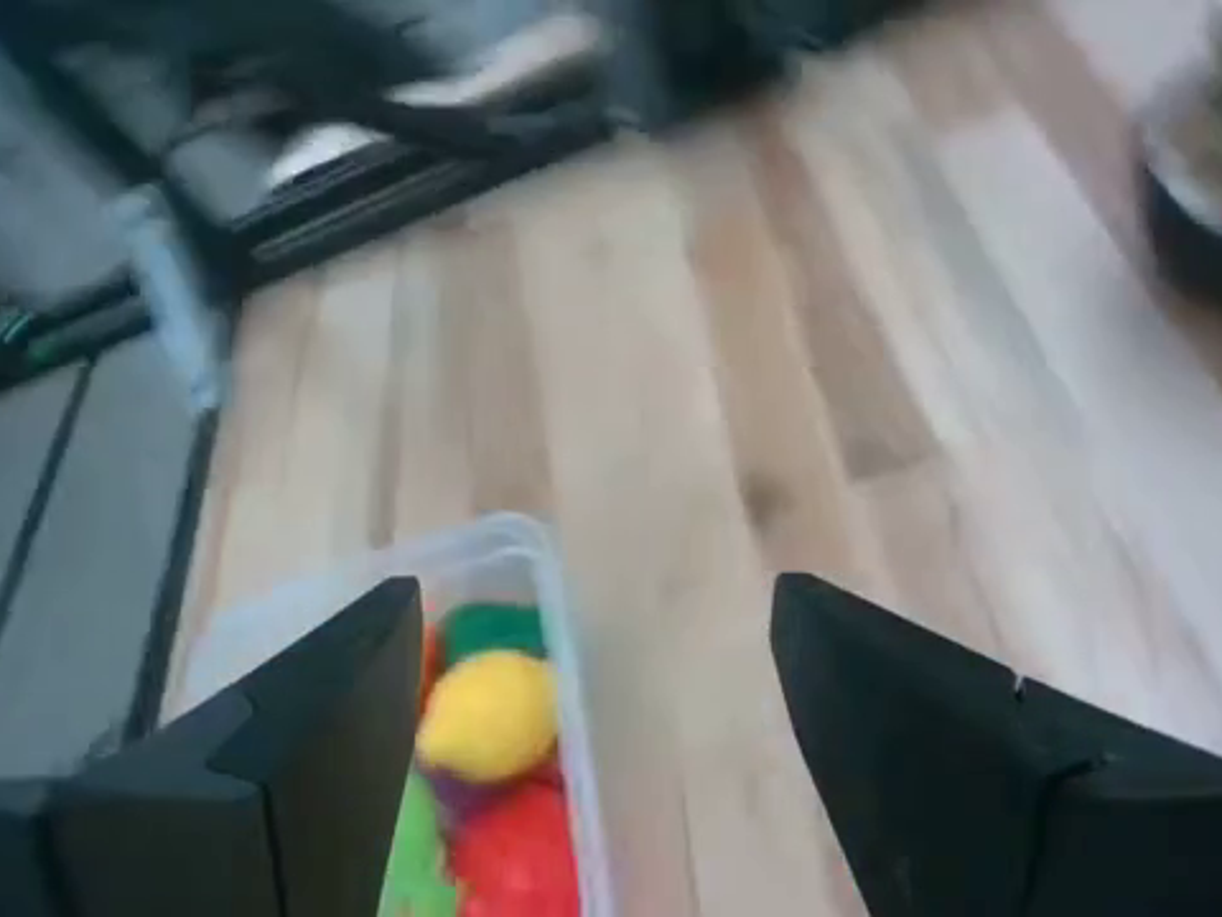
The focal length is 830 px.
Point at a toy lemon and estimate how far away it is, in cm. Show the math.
Location: (484, 737)
Edge pixels: (472, 779), (514, 654)
Apparent size = sqrt((514 - 472)**2 + (779 - 654)**2) = 132 px
True size ~ 4.4 cm
Distance from the camera = focal length * true size / apparent size = 830 * 4.4 / 132 = 27.7 cm
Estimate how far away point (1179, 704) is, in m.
0.251
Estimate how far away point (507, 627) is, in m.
0.312
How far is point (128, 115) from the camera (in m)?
0.511
